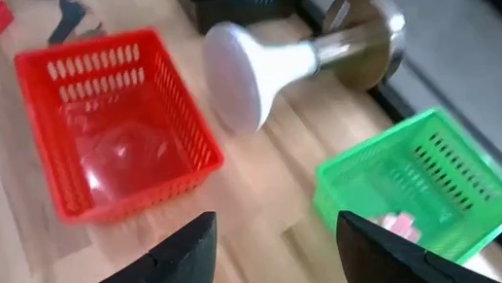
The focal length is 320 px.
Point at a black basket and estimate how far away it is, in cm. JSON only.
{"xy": [233, 13], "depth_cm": 35.3}
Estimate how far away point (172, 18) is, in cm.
37.2
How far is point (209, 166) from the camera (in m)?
0.227
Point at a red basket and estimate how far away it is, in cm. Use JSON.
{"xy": [130, 150], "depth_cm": 28.2}
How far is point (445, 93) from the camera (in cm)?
173.2
